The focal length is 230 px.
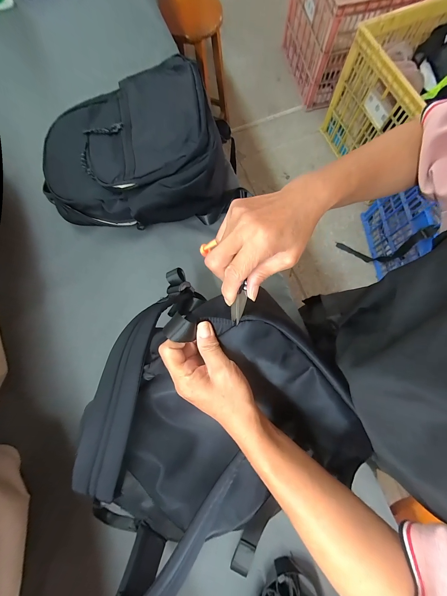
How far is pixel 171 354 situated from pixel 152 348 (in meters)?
0.085

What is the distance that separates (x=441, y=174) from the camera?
0.225 m

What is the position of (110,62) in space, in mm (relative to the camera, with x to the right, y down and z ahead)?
(-484, -1005, 1001)

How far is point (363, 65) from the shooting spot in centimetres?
108.5

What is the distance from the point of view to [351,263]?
1.333 m

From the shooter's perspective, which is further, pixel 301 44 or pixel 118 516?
pixel 301 44

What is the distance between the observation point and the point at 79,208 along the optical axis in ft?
1.532

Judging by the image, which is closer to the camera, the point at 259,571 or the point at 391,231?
the point at 259,571

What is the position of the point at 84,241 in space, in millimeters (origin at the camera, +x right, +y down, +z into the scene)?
(-300, -122, 507)

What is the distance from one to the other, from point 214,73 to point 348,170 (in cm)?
187.1

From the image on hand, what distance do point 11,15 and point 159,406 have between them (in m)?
1.366

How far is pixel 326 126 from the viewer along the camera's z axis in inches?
56.60

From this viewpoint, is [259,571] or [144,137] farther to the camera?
[144,137]

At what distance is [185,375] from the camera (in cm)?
20.7

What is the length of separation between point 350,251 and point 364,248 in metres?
0.138

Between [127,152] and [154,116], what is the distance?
8.3 centimetres

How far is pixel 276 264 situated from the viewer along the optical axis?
0.215 m

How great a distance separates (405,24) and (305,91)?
0.608 meters

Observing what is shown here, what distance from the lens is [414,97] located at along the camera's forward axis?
93.9 cm

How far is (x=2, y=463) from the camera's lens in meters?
0.388

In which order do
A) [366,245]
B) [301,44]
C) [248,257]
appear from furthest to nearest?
[301,44], [366,245], [248,257]

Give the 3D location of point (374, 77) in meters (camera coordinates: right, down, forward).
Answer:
(0.675, -0.985, 1.046)

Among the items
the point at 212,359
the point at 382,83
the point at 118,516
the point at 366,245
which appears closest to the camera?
the point at 212,359
